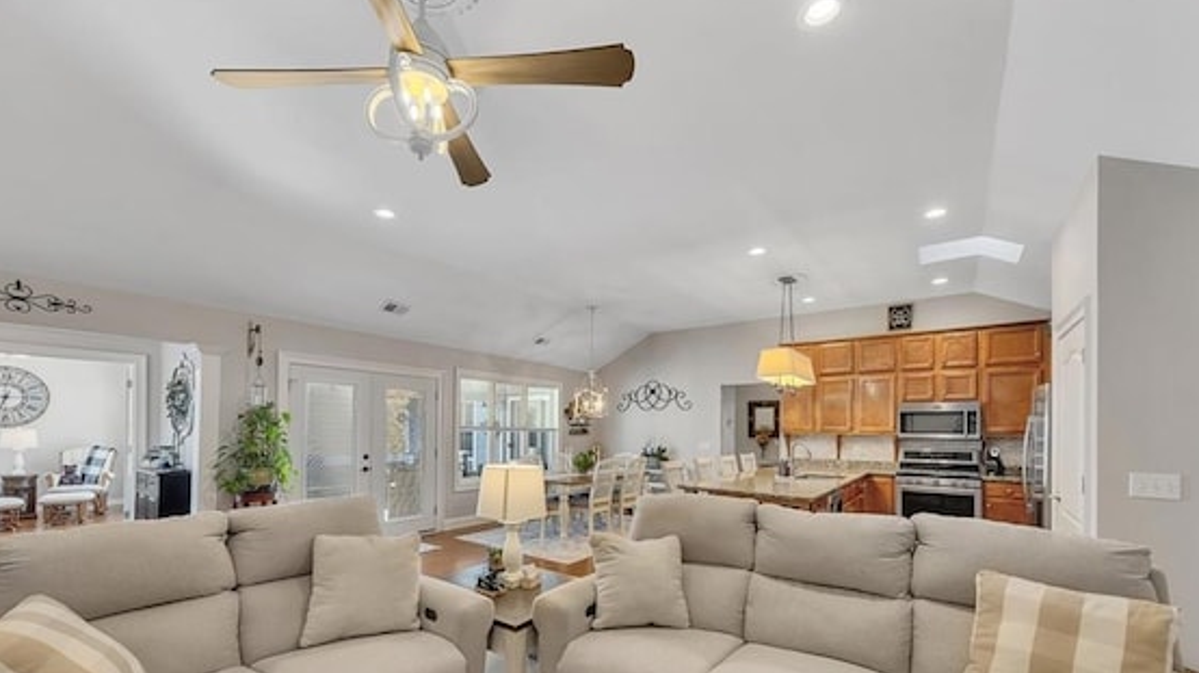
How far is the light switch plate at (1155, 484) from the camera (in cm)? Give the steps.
Edge pixels: (1127, 484), (1182, 487)
Actual size ≈ 26.6 cm
Size in the image = √((1182 - 1127)² + (487 - 484)²) = 55 px
Focal length ≈ 540 px
Distance from the camera = focal length × actual size / size in the image = 540 × 26.6 / 55 = 261.2 cm
